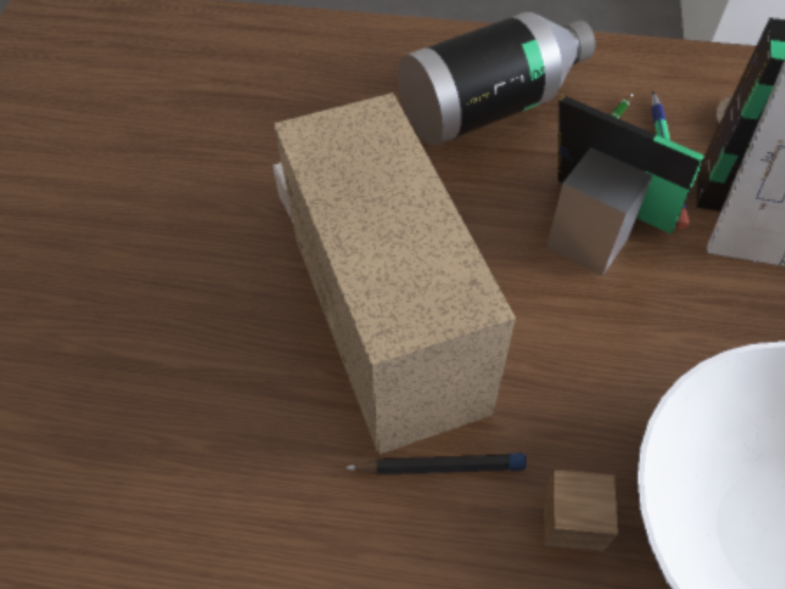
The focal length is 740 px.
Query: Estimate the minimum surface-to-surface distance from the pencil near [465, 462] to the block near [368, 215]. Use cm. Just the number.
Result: 0.5
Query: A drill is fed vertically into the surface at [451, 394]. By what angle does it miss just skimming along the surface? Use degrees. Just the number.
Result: 0
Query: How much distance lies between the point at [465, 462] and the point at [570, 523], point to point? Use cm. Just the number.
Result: 7.0
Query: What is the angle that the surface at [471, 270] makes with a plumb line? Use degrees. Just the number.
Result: 90
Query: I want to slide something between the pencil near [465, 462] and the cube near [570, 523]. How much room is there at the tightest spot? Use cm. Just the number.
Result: 1.5
